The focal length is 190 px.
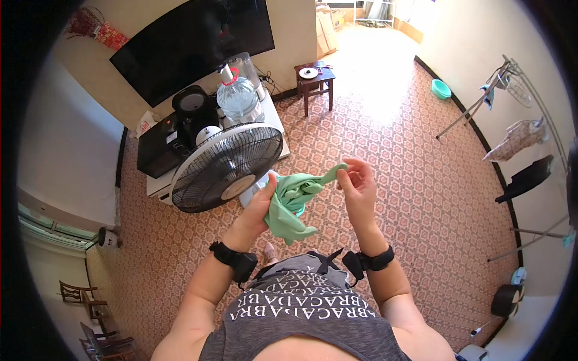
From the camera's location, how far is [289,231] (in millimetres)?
356

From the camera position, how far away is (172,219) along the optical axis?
62.08 inches

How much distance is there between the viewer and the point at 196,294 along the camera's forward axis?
29.5 centimetres

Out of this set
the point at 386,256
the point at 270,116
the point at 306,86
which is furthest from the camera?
the point at 306,86

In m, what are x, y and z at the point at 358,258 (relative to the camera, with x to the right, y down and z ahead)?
(0.122, 0.155, 0.351)

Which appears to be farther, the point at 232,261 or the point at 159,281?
the point at 159,281

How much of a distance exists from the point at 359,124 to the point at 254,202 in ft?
5.14

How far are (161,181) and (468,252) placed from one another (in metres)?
2.88

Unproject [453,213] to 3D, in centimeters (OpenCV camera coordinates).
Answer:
(146.9, 27.7, 130.4)

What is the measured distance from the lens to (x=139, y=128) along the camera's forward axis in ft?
3.65

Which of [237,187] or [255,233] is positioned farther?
[237,187]

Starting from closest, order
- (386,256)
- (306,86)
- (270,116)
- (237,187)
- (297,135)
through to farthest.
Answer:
(386,256) < (237,187) < (270,116) < (306,86) < (297,135)

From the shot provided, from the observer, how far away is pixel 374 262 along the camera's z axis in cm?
32.8

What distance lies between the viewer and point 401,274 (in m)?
0.32

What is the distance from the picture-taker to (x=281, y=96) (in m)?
1.79

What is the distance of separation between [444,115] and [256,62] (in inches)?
85.54

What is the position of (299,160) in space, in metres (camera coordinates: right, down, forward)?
(-0.001, -0.202, 1.577)

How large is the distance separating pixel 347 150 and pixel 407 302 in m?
1.42

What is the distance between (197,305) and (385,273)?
37.6 centimetres

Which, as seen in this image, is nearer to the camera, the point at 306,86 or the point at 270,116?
the point at 270,116

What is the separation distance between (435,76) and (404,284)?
3064mm

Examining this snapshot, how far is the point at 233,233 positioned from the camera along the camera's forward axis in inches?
13.69

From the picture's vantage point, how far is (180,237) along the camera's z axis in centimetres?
148.5
